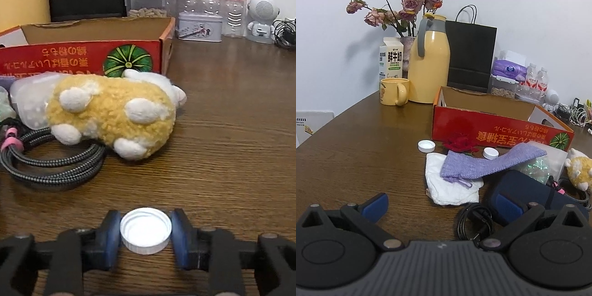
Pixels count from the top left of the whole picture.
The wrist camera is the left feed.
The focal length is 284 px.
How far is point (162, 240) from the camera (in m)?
0.140
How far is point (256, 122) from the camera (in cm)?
29.0
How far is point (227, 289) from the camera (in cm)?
6.1
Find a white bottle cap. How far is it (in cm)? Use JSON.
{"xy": [145, 230], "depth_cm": 14.3}
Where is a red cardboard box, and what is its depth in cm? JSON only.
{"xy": [58, 58], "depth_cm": 32.4}
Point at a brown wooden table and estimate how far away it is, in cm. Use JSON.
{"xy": [278, 150], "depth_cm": 24.3}
